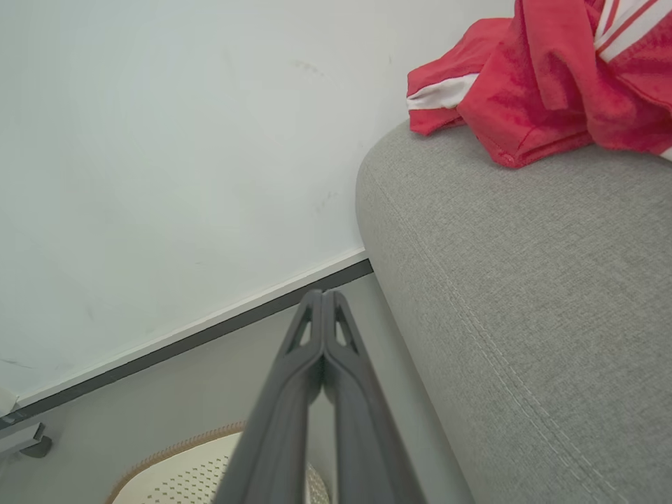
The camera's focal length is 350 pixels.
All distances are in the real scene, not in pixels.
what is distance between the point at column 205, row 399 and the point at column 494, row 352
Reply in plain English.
Around 0.653 m.
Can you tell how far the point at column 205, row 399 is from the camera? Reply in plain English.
The depth is 0.678 m.
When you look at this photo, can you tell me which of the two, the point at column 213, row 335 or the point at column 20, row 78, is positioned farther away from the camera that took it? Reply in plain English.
That's the point at column 213, row 335.
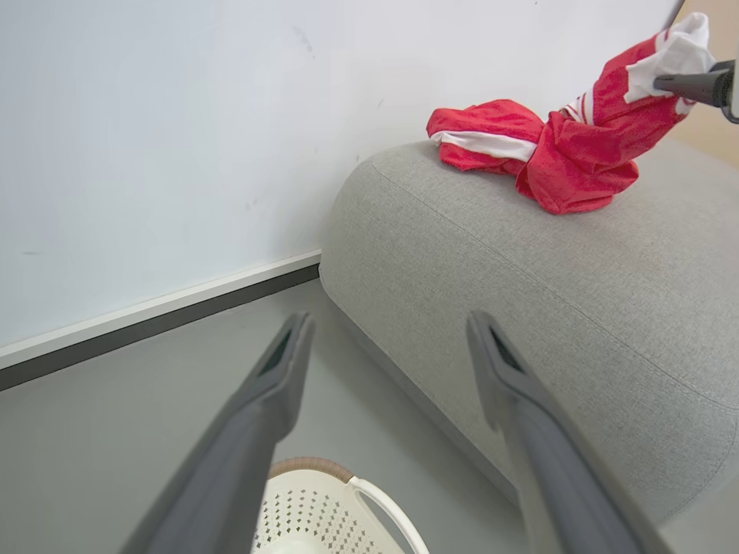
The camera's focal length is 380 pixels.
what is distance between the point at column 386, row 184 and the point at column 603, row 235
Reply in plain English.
Around 0.263 m.
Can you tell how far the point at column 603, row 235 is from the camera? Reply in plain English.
The depth is 0.413 m.
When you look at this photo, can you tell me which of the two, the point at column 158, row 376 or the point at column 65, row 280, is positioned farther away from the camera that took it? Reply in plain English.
That's the point at column 158, row 376.
